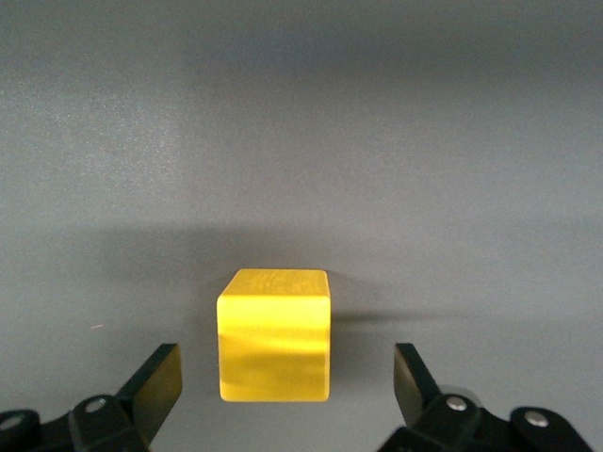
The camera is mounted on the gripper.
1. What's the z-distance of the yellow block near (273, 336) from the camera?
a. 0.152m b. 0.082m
a
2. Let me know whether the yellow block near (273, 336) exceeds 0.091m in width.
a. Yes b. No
b
